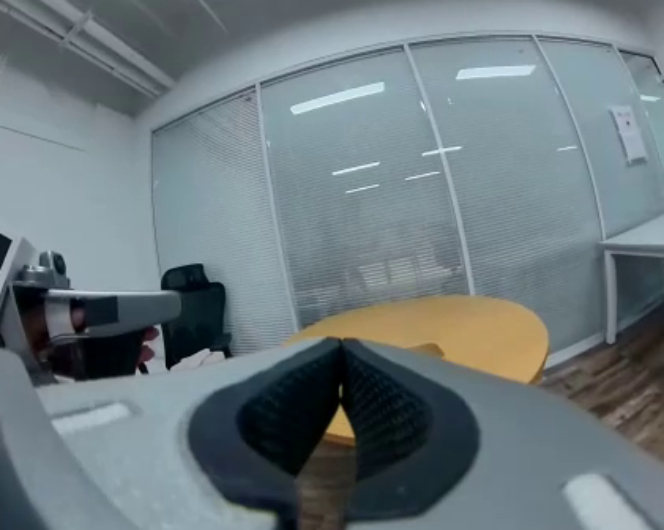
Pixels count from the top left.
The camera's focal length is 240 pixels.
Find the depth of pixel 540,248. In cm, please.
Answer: 119.8 centimeters
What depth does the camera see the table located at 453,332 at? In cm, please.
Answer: 79.1 centimeters
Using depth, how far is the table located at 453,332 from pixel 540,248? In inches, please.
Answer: 39.7 inches
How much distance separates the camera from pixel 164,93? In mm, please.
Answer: 1552 millimeters
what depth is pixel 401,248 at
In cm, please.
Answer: 137.4 centimeters
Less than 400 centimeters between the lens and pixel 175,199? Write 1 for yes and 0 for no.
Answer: 1
